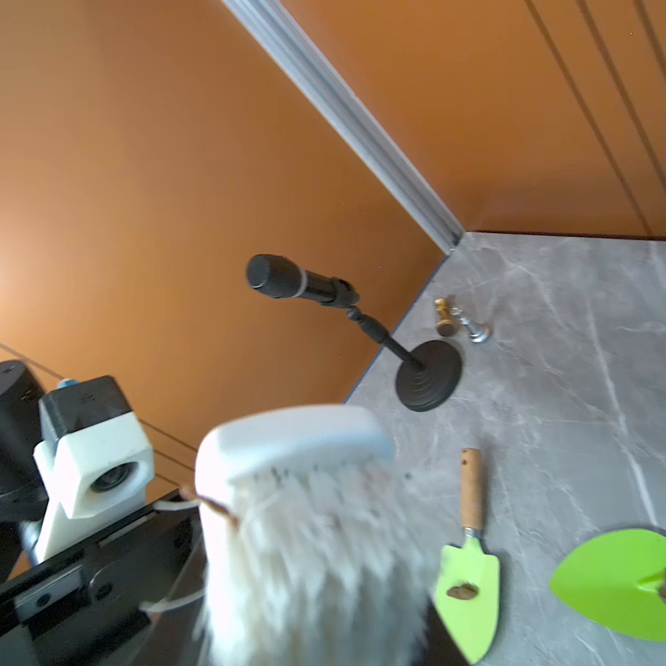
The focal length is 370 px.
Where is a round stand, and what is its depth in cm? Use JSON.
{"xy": [425, 387], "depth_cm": 56.6}
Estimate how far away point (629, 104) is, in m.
0.354
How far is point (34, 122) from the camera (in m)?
0.526
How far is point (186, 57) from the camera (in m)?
0.567
